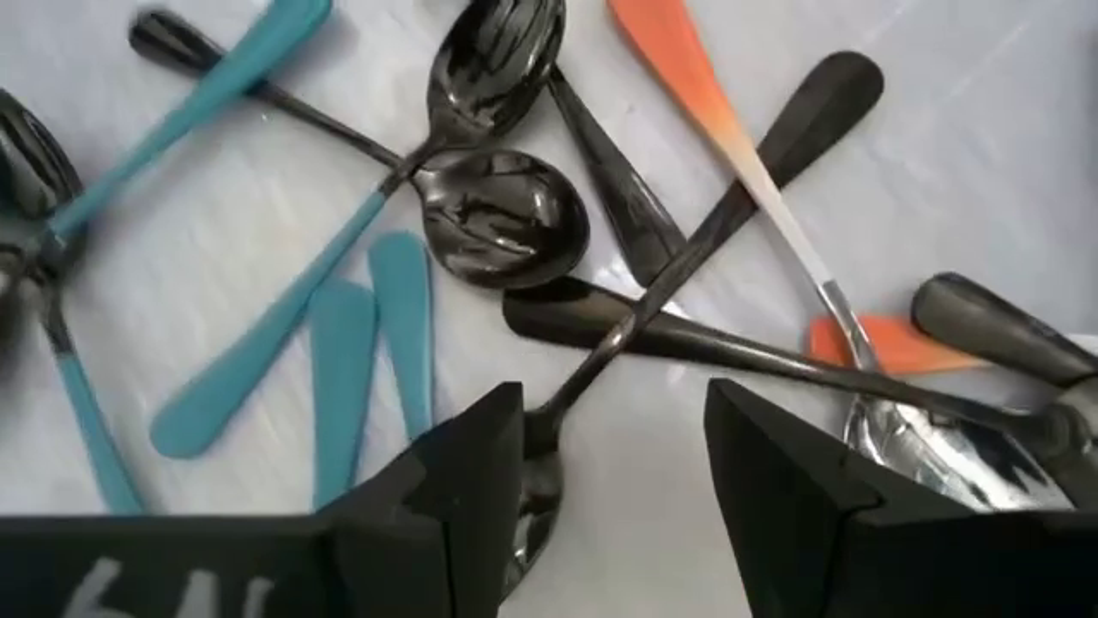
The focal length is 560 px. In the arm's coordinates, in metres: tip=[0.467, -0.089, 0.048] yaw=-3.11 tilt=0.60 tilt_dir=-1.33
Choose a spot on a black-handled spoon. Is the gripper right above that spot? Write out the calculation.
Black-handled spoon: at (712, 218)
Going straight down, the gripper lands at: (616, 417)
Offset right in the image: about 0.029 m
Offset up in the image: about 0.055 m
Image right, in the arm's axes = (cos(yaw), sin(yaw)) = (cos(-3.11), sin(-3.11)) = (-1.000, -0.032)
Image up, in the arm's axes = (-sin(yaw), cos(yaw)) = (0.032, -1.000)
Move = offset right * image right + offset up * image up = 0.029 * (-1.000, -0.032) + 0.055 * (0.032, -1.000) = (-0.027, -0.056) m
Goal = tip + move = (0.467, -0.089) + (-0.027, -0.056) = (0.440, -0.145) m
Length of the move = sqrt((-0.027)^2 + (-0.056)^2) = 0.062 m
Lined up (within 0.02 m)? 0.062 >= 0.02, so no
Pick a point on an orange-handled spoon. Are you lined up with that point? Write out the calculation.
Orange-handled spoon: at (683, 90)
Going straight down, the gripper lands at: (616, 417)
Offset right in the image: about 0.022 m
Offset up in the image: about 0.095 m
Image right, in the arm's axes = (cos(yaw), sin(yaw)) = (cos(-3.11), sin(-3.11)) = (-1.000, -0.032)
Image up, in the arm's axes = (-sin(yaw), cos(yaw)) = (0.032, -1.000)
Move = offset right * image right + offset up * image up = 0.022 * (-1.000, -0.032) + 0.095 * (0.032, -1.000) = (-0.019, -0.096) m
Goal = tip + move = (0.467, -0.089) + (-0.019, -0.096) = (0.448, -0.185) m
Length of the move = sqrt((-0.019)^2 + (-0.096)^2) = 0.098 m
Lined up (within 0.02 m)? 0.098 >= 0.02, so no
